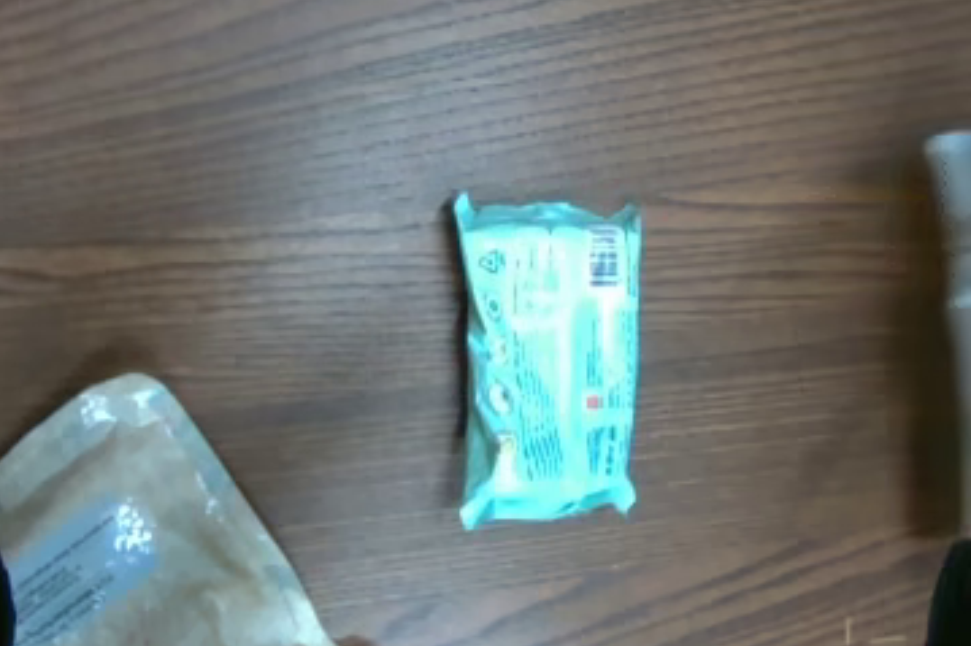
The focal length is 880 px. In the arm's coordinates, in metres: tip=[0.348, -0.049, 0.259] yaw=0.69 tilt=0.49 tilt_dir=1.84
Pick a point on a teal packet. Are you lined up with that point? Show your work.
Teal packet: at (550, 258)
Going straight down, the gripper lands at: (314, 353)
Gap right in the picture ≈ 0.090 m
Gap up in the picture ≈ 0.040 m
Picture right, in the arm's axes = (cos(yaw), sin(yaw)) = (cos(0.69), sin(0.69)) = (0.771, 0.637)
Picture up, in the arm's axes = (-sin(yaw), cos(yaw)) = (-0.637, 0.771)
Move = gap right × picture right + gap up × picture up = 0.090 × (0.771, 0.637) + 0.040 × (-0.637, 0.771) = (0.044, 0.088) m
New position = tip + move = (0.348, -0.049) + (0.044, 0.088) = (0.392, 0.039) m
Distance to move = √(0.044² + 0.088²) = 0.098 m
Lined up (within 0.02 m)? 0.098 ≥ 0.02, so no
